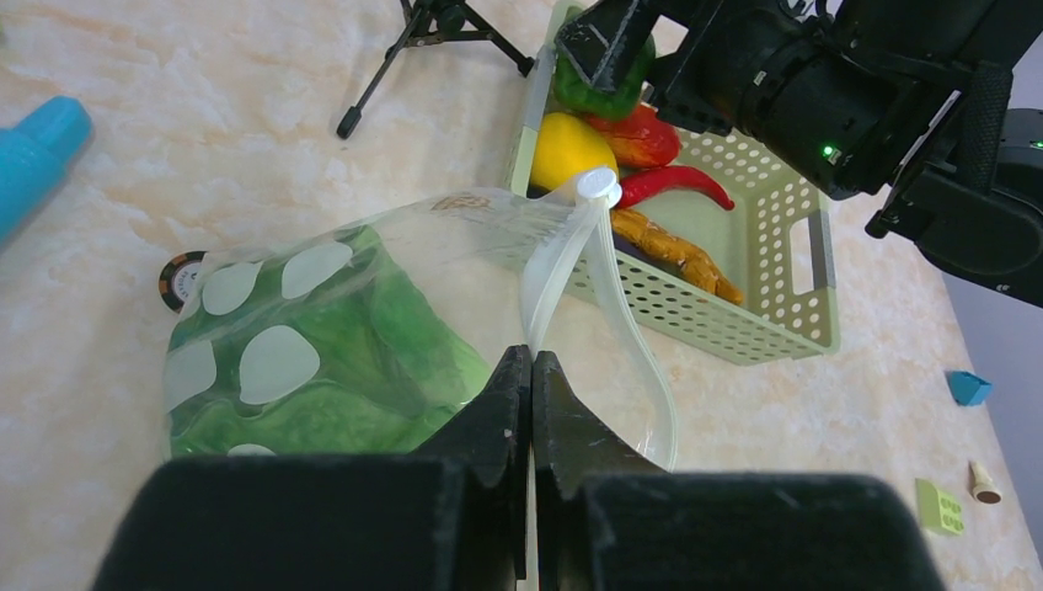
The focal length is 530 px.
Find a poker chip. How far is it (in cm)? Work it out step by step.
Location: (178, 271)
Opposite edges: (167, 305), (186, 252)
Size in the image = sqrt((186 - 167)^2 + (305 - 252)^2) = 56 px
Real size: about 3.2 cm
Depth = focal length * real size / size in the image = 530 * 3.2 / 56 = 30.3 cm
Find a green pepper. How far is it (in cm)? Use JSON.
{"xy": [603, 107], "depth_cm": 38.0}
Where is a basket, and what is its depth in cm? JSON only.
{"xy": [722, 335], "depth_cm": 42.2}
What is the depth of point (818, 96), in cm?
25.4
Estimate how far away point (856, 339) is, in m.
0.584
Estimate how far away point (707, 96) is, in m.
0.307
